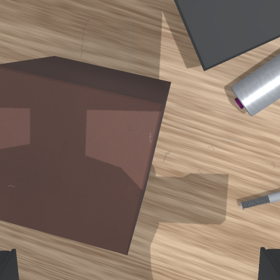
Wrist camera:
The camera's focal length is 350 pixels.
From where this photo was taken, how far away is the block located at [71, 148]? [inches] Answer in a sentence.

From the lens, the block located at [71, 148] is about 4.2 in away.

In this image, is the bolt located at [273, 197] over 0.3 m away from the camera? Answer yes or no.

no

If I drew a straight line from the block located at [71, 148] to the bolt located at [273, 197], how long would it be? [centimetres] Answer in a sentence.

The distance of the block located at [71, 148] from the bolt located at [273, 197] is about 9.3 cm.

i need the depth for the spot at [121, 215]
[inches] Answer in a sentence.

In this image, the depth of the spot at [121, 215] is roughly 4.4 in.

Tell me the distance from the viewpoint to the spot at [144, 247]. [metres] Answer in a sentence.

The z-distance from the camera to the spot at [144, 247] is 0.174 m.

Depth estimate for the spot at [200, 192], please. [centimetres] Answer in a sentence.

Along the camera's viewing axis, the spot at [200, 192] is 16.1 cm out.

